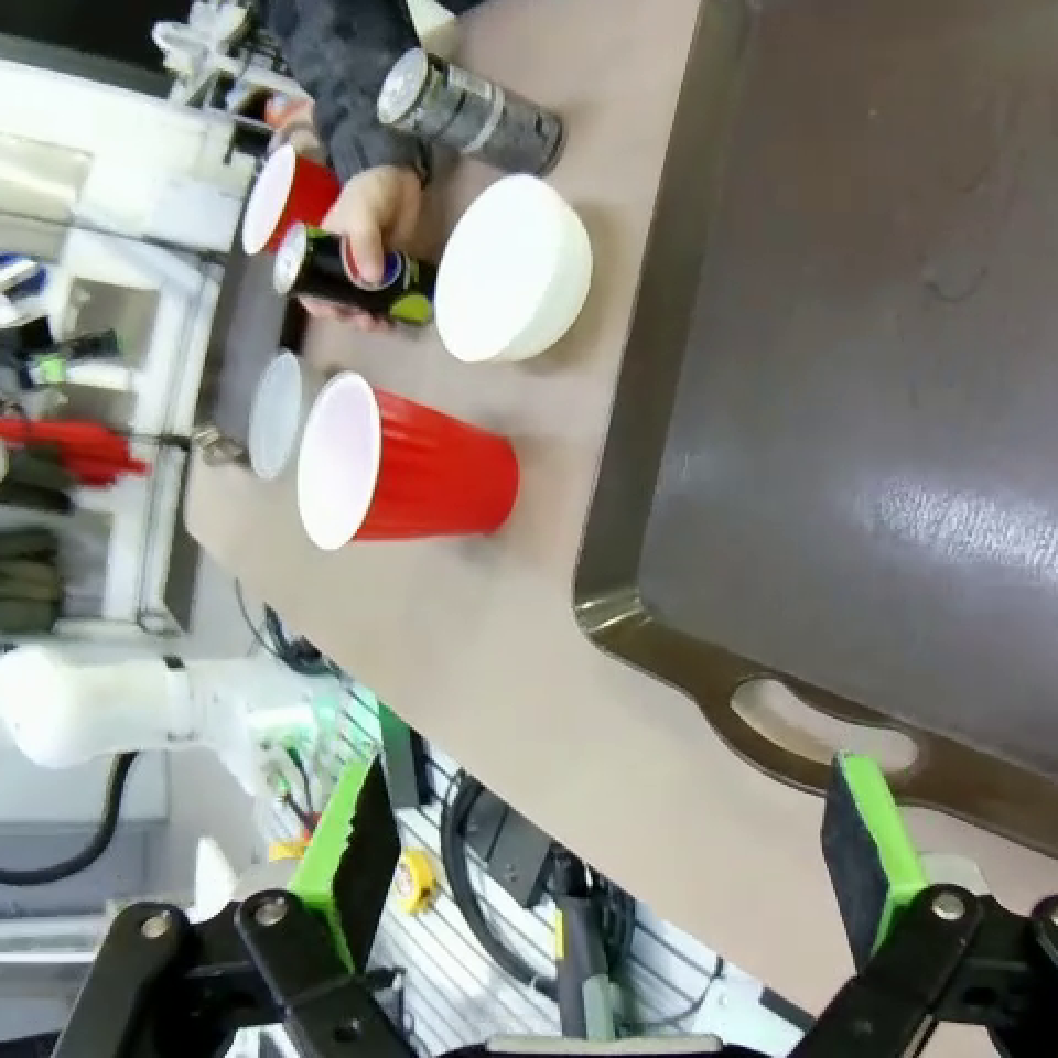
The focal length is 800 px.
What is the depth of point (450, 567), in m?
0.53
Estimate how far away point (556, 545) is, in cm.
45.2
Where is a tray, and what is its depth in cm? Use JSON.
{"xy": [931, 457], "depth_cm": 29.2}
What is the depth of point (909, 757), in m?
0.28
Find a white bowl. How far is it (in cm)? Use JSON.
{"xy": [514, 270], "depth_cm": 42.9}
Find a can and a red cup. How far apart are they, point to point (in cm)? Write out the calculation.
Can: at (433, 100), depth ≈ 41.5 cm
Red cup: at (393, 468), depth ≈ 40.9 cm
Gap across the image ≈ 22.2 cm
Depth gap = 41.5 - 40.9 = 0.6 cm
Total distance = √(gap across the image² + depth gap²) = √(22.2² + 0.6²) = 22.2 cm
